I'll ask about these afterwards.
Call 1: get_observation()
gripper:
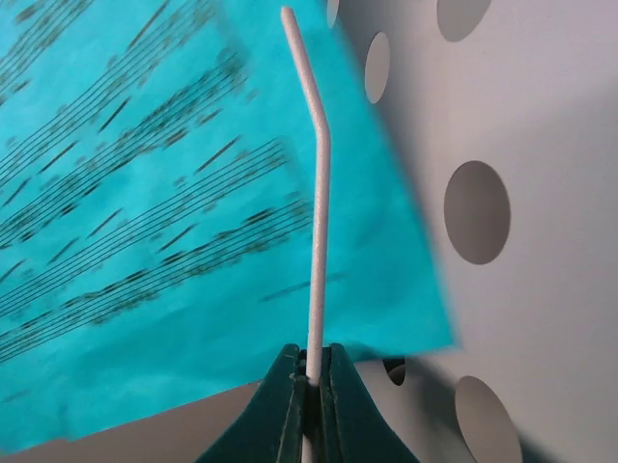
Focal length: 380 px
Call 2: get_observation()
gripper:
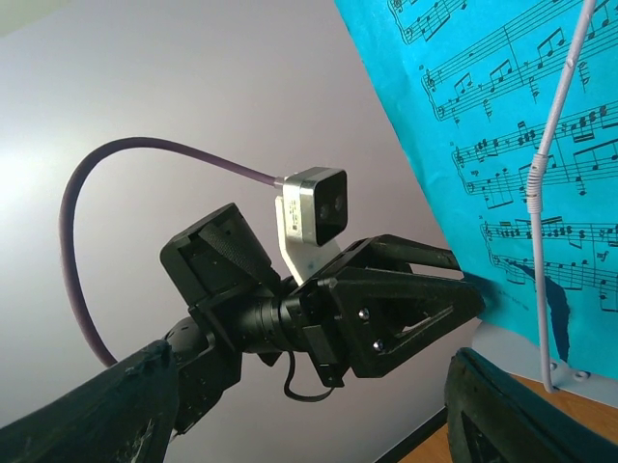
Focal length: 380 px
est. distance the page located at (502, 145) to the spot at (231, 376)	241 mm.
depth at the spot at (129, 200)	605 mm.
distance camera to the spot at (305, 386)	723 mm.
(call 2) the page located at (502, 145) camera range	150 mm.
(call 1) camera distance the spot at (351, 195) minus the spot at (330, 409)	33 mm.
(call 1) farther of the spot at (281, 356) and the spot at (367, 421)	The spot at (281, 356).
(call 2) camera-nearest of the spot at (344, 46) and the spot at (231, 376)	The spot at (231, 376).
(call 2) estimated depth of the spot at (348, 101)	657 mm.
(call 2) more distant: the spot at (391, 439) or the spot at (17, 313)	The spot at (391, 439).
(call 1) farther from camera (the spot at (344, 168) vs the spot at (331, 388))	The spot at (344, 168).
